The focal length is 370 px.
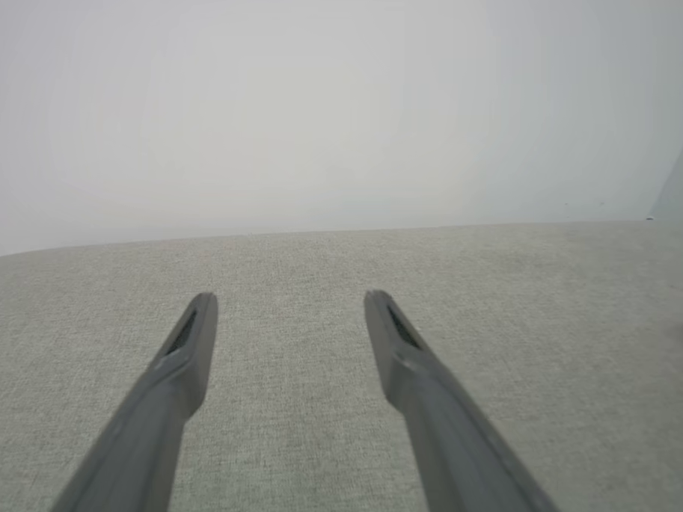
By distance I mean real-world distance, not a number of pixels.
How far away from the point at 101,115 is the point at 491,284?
0.475 meters

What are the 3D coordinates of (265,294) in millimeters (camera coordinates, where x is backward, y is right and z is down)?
(-285, -59, 30)

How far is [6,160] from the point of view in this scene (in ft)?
1.377

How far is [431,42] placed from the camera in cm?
47.1

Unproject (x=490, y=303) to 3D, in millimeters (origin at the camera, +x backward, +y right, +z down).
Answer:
(-284, 106, 34)

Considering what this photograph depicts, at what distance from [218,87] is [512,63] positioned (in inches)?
15.25

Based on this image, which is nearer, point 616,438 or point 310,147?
point 616,438

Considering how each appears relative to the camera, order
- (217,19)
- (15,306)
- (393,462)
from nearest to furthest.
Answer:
(393,462), (15,306), (217,19)

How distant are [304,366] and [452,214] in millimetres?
461

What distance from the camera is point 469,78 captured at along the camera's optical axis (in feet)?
1.668

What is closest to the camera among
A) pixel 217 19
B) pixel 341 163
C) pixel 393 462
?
pixel 393 462

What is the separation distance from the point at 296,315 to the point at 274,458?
10.4 centimetres

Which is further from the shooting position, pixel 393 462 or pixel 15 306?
pixel 15 306

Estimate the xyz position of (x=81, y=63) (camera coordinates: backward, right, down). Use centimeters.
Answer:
(-38.5, -30.3, -22.7)

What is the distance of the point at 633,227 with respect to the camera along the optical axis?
0.428m

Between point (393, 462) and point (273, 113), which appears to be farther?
point (273, 113)

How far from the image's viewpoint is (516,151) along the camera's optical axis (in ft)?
1.922

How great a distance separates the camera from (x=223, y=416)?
192 millimetres

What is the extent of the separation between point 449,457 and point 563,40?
2.011 ft

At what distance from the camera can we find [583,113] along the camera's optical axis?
1.892 feet

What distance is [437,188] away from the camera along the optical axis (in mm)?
588

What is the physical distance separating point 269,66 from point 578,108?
45.1 centimetres

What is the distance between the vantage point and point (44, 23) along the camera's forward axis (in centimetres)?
35.4
